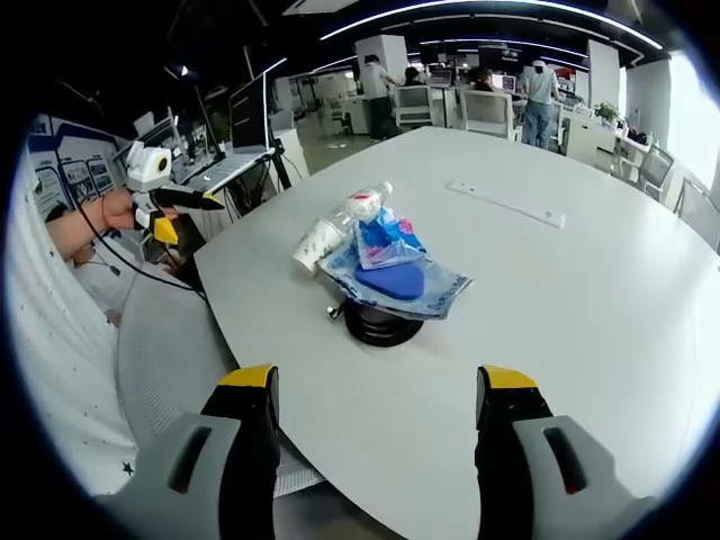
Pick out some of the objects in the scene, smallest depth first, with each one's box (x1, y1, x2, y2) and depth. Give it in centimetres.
1. black round object: [344, 300, 424, 348]; 29.7 cm
2. blue plastic packet: [318, 238, 474, 321]; 30.2 cm
3. blue plastic packet: [356, 207, 426, 270]; 36.0 cm
4. white paper cup: [292, 219, 343, 276]; 38.0 cm
5. clear plastic bottle: [292, 182, 393, 274]; 38.7 cm
6. white plastic strip: [447, 181, 566, 230]; 39.8 cm
7. laptop: [182, 73, 274, 194]; 55.8 cm
8. computer monitor: [230, 74, 270, 151]; 55.8 cm
9. computer monitor: [492, 74, 516, 93]; 202.8 cm
10. white office chair: [395, 87, 432, 127]; 243.0 cm

